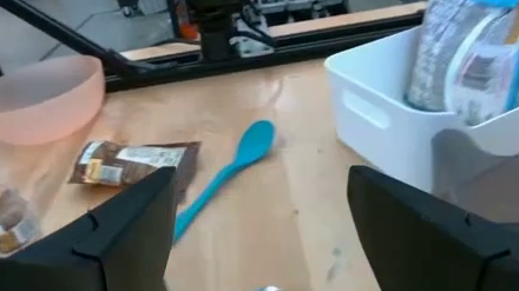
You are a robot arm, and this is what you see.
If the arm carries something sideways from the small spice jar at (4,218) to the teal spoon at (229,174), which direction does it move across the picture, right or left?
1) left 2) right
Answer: 2
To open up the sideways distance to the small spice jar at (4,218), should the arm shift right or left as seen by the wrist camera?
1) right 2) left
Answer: 1
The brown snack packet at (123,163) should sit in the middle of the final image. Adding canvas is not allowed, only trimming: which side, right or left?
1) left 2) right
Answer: 2
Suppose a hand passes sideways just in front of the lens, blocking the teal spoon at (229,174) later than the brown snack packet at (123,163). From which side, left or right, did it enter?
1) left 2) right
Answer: 1
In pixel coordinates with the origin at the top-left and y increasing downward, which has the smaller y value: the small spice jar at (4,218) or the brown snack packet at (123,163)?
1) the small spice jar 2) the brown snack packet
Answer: 2
